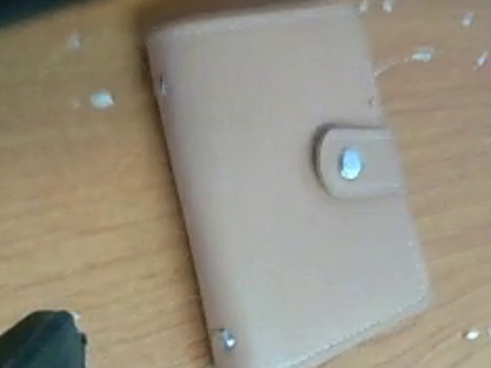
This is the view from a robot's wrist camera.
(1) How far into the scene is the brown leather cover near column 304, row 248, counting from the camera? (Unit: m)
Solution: 0.239 meters
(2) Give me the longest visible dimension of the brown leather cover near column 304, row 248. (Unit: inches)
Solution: 4.2 inches
